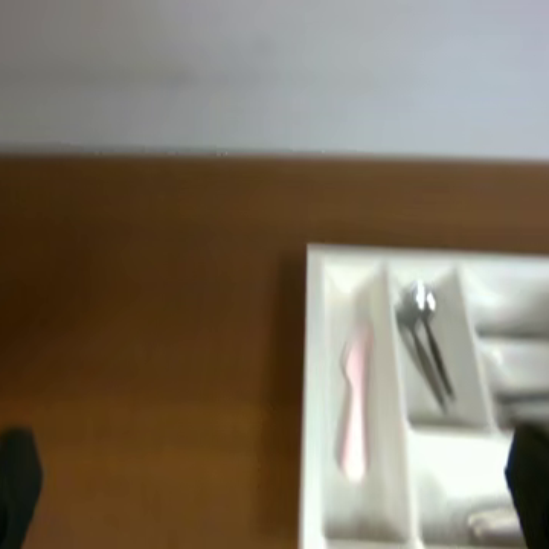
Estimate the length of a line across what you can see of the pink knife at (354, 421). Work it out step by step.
Actual size ~ 16.3 cm
Edges: (353, 481), (357, 331)
Size in the image = sqrt((357 - 353)**2 + (481 - 331)**2) = 150 px
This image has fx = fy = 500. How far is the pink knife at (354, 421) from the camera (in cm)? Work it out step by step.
Distance from the camera = focal length * actual size / size in the image = 500 * 16.3 / 150 = 54.3 cm
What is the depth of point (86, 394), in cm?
52.4
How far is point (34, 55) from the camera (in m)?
0.666
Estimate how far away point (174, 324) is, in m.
0.580
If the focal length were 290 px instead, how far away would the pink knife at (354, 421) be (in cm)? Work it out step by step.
Distance from the camera = focal length * actual size / size in the image = 290 * 16.3 / 150 = 31.5 cm
